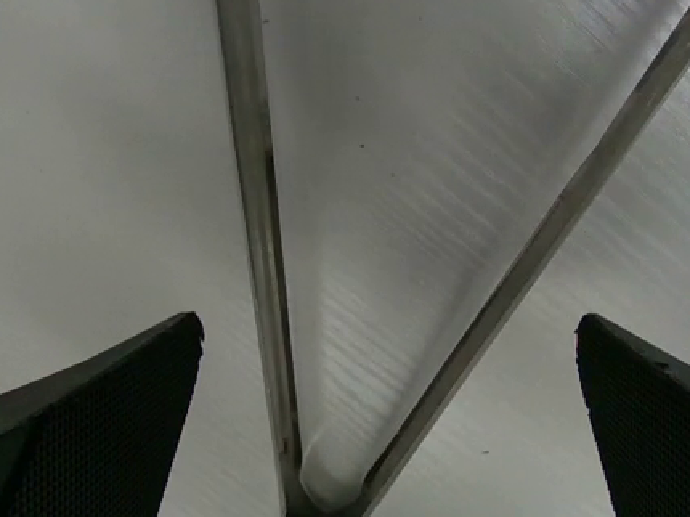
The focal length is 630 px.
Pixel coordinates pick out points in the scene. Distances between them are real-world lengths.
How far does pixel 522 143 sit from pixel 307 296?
76mm

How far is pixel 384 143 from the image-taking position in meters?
0.163

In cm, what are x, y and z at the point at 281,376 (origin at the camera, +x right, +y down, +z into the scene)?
(-2.0, 3.7, 20.2)

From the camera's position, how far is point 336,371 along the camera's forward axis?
0.645ft

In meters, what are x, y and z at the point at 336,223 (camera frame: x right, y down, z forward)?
(-0.002, -0.010, 0.176)

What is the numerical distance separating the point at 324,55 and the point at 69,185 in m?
0.087

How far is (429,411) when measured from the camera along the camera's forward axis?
19.6 centimetres

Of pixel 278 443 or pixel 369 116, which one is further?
pixel 278 443

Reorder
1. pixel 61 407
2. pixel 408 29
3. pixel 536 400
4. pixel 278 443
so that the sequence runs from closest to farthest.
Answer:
1. pixel 61 407
2. pixel 408 29
3. pixel 536 400
4. pixel 278 443

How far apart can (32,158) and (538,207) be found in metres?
0.145

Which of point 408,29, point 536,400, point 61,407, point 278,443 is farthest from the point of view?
point 278,443

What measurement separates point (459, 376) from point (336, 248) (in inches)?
2.12

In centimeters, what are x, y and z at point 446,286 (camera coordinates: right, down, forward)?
(2.9, 0.8, 17.7)

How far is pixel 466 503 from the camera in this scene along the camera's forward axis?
20.8 centimetres

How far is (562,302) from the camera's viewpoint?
0.171 meters

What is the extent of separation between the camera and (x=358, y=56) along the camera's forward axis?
0.511ft

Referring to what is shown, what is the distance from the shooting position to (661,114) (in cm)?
14.5

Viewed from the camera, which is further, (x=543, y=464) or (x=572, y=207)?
(x=543, y=464)

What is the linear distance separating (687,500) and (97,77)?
6.61 inches

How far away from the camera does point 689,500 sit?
0.090m

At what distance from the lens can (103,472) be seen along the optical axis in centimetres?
10.6

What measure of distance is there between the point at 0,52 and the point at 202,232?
0.072 meters

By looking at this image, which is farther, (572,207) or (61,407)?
(572,207)
